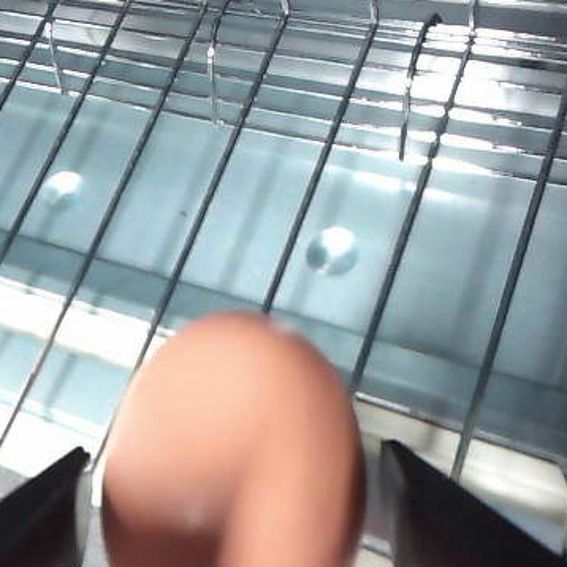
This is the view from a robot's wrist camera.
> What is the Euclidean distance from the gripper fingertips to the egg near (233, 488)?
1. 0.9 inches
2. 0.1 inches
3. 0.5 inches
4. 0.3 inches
1
